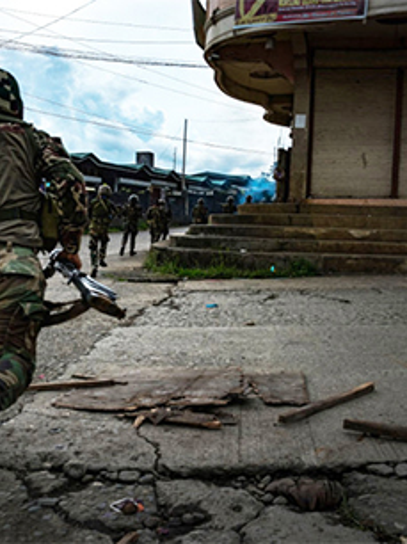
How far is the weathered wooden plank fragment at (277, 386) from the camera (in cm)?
341.6
